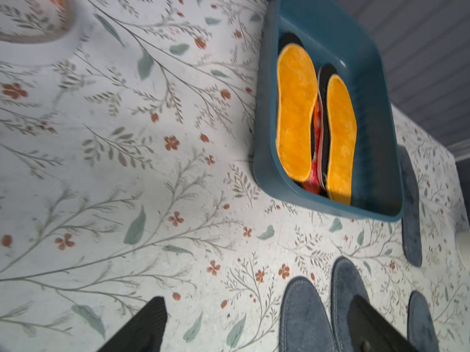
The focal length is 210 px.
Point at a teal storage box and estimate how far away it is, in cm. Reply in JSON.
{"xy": [337, 42], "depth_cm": 42.0}
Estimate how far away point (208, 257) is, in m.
0.223
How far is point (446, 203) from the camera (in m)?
0.566
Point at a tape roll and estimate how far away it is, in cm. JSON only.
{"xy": [46, 49], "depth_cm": 18.4}
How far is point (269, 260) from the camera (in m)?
0.258
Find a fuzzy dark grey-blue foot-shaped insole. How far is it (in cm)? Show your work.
Position in the image: (411, 221)
Edges: (407, 152), (413, 265)
Span in the image = sqrt((413 - 407)^2 + (265 - 152)^2) = 113 px
Physical span: about 24.8 cm
Depth = focal length * physical span / span in the image = 210 * 24.8 / 113 = 46.1 cm
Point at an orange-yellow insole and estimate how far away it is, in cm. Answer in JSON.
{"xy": [297, 79], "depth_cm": 31.3}
